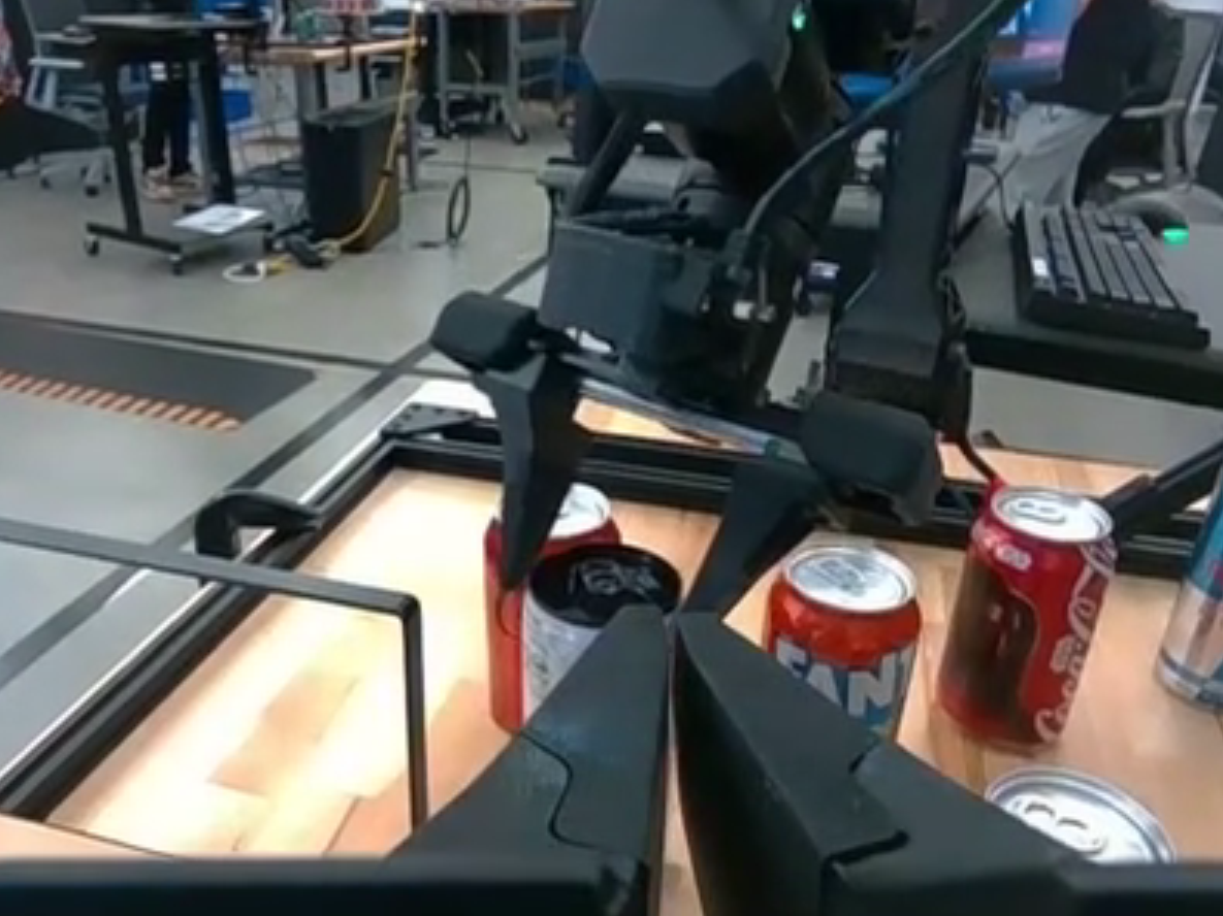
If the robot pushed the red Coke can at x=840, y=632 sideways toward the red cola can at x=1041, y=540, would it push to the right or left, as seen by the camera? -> right
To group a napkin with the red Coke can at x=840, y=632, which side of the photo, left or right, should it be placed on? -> right
